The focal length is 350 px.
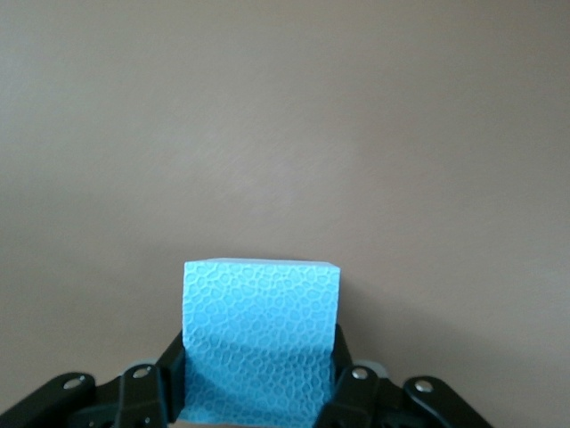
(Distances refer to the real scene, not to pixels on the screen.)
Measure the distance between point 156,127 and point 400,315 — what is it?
18.2 cm

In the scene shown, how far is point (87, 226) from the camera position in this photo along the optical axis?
209mm

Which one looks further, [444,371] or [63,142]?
[63,142]

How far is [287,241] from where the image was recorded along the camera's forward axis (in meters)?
0.200

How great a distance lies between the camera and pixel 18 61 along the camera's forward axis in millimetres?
222

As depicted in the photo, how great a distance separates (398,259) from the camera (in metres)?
0.195

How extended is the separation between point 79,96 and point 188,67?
0.237 feet

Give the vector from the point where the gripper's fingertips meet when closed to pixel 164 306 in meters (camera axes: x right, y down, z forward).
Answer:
(-0.061, -0.007, 0.037)

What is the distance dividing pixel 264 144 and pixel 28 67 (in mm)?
163

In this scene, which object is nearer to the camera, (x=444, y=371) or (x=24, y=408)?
(x=24, y=408)

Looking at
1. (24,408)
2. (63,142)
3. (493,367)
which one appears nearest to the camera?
(24,408)

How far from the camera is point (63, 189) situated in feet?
0.695

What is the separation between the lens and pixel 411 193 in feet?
0.651

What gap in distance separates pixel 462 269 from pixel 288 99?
0.141m

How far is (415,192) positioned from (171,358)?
0.152 meters

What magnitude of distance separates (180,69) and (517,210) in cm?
21.8

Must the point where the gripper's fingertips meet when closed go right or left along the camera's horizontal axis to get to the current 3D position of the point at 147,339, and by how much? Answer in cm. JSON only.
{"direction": "left", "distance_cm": 7.1}

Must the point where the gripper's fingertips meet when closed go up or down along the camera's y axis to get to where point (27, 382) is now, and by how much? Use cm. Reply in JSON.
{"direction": "down", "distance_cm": 3.9}

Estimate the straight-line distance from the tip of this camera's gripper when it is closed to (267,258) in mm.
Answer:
50

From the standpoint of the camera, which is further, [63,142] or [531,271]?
[63,142]

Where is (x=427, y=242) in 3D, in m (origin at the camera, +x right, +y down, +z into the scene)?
(0.079, 0.016, 0.195)

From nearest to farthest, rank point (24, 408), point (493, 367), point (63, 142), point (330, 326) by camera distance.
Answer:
point (24, 408) → point (330, 326) → point (493, 367) → point (63, 142)

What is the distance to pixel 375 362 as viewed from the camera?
0.626ft

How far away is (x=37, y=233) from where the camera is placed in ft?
0.689

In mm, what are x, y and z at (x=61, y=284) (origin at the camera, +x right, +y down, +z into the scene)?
(-136, 42, 206)

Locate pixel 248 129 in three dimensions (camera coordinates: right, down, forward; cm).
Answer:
(-2.4, -5.2, 20.8)

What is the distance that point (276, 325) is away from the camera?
132 mm
